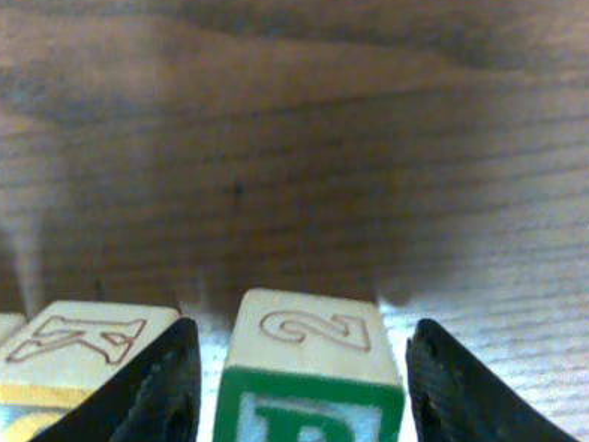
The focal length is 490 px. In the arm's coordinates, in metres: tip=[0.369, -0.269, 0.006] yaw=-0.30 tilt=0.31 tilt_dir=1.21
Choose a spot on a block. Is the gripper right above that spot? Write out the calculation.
Block: pixel (312, 384)
Where the gripper would land: (295, 348)
Offset right in the image ~ 0.002 m
Offset up in the image ~ 0.003 m
Image right, in the arm's axes = (cos(yaw), sin(yaw)) = (cos(-0.30), sin(-0.30)) = (0.955, -0.296)
Image up, in the arm's axes = (-sin(yaw), cos(yaw)) = (0.296, 0.955)
Move = offset right * image right + offset up * image up = 0.002 * (0.955, -0.296) + 0.003 * (0.296, 0.955) = (0.003, 0.002) m
New position = tip + move = (0.369, -0.269) + (0.003, 0.002) = (0.372, -0.267) m
Distance to move = sqrt(0.003**2 + 0.002**2) = 0.004 m
Lined up (within 0.02 m)? 0.004 < 0.02, so yes
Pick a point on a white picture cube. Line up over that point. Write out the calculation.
White picture cube: pixel (59, 360)
Where the gripper would land: (295, 348)
Offset right in the image ~ -0.044 m
Offset up in the image ~ 0.001 m
Image right, in the arm's axes = (cos(yaw), sin(yaw)) = (cos(-0.30), sin(-0.30)) = (0.955, -0.296)
Image up, in the arm's axes = (-sin(yaw), cos(yaw)) = (0.296, 0.955)
Move = offset right * image right + offset up * image up = -0.044 * (0.955, -0.296) + 0.001 * (0.296, 0.955) = (-0.042, 0.014) m
New position = tip + move = (0.369, -0.269) + (-0.042, 0.014) = (0.327, -0.255) m
Distance to move = sqrt((-0.042)**2 + 0.014**2) = 0.044 m
Lined up already (within 0.02 m)? 0.044 >= 0.02, so no
